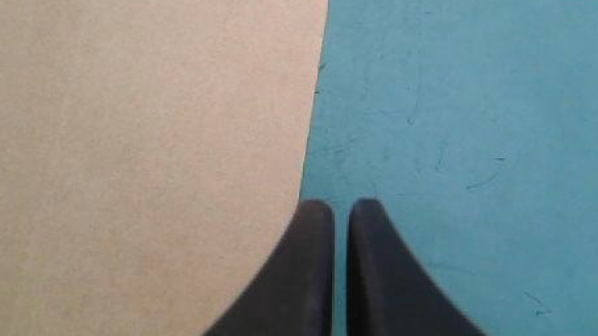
Looking at this photo, what's the depth of the board at (x=109, y=54)?
=> 10.8 inches
quick check: the board at (x=109, y=54) left or right of the tool tip
=> left
